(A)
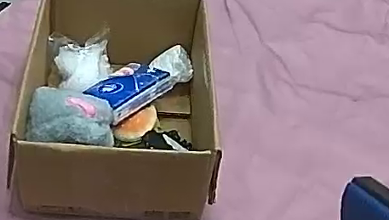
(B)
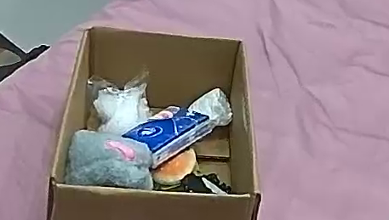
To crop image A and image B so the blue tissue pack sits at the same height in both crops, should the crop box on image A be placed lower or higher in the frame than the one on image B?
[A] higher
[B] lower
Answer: [A] higher
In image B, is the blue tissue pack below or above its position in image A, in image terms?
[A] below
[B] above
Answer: [A] below
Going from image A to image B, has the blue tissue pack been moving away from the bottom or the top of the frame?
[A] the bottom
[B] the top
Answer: [B] the top
